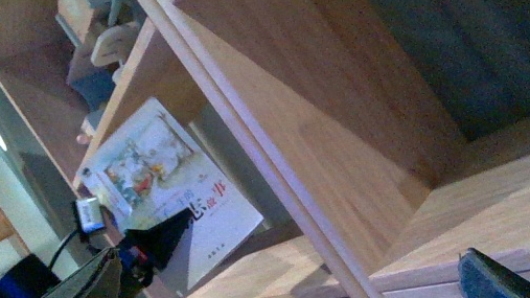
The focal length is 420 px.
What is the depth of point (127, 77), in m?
0.495
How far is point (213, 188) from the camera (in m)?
0.487
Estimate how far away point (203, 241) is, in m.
0.481
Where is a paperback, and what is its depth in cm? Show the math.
Location: (170, 190)
Opposite edges: (111, 137), (225, 257)
Span in the image = √((225 - 111)² + (257 - 137)²) = 166 px
True span ≈ 20.6 cm
Distance from the camera = focal length · true span / span in the image = 420 · 20.6 / 166 = 52.1 cm
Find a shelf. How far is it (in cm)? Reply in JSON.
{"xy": [263, 122], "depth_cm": 38.2}
